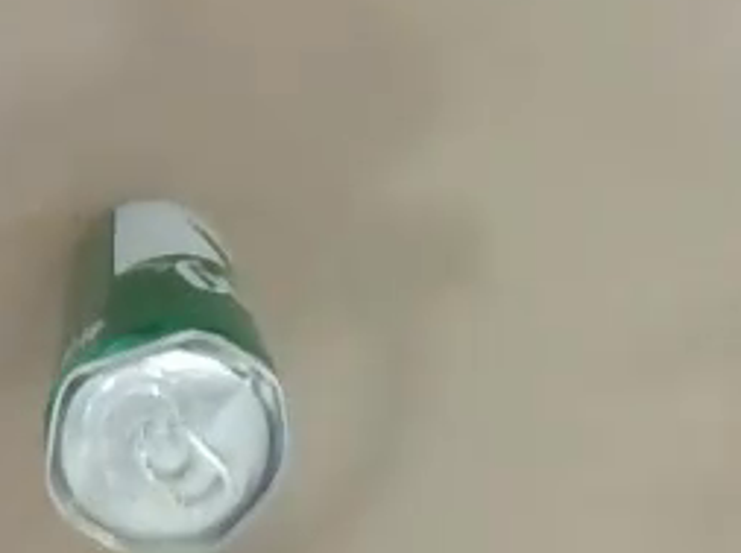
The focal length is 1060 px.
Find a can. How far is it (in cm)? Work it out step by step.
Pixel: (168, 414)
Edge pixels: (57, 381), (279, 381)
Apparent span = 279 - 57 = 222 px
Actual span ≈ 4.6 cm
Depth = focal length * actual span / apparent span = 1060 * 4.6 / 222 = 22.0 cm
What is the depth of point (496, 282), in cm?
35.9
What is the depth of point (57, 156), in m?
0.318
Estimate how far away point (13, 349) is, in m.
0.337
